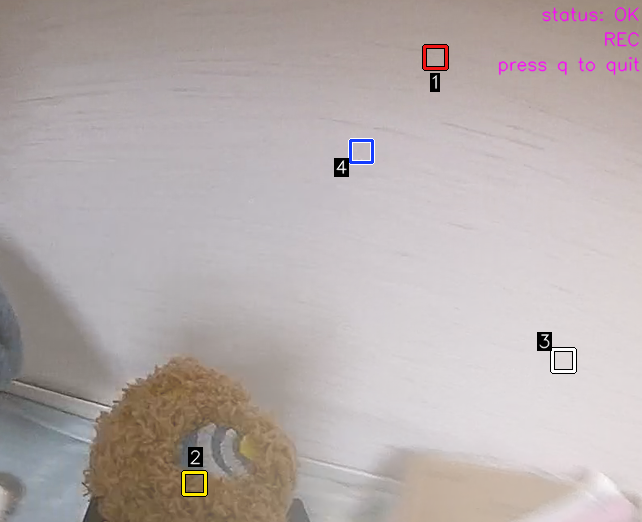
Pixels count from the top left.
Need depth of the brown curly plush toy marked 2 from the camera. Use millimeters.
approx. 88 mm

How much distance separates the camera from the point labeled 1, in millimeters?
approx. 167 mm

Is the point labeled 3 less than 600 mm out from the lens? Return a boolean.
true

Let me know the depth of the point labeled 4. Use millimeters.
approx. 197 mm

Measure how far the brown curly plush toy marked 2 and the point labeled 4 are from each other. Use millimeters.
approx. 145 mm

